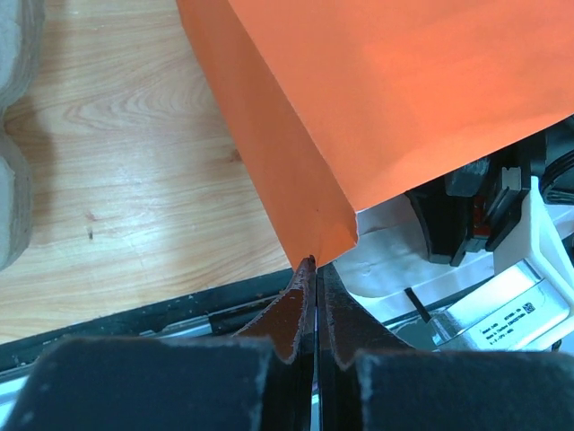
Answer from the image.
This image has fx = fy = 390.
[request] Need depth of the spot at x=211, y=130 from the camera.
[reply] 337 millimeters
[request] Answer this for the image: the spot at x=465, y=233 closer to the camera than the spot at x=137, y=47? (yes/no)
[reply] yes
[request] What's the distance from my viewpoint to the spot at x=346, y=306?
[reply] 95 millimeters
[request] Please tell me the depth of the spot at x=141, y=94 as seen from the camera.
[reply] 318 millimeters
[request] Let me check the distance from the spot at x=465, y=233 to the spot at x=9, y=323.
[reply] 357 millimeters
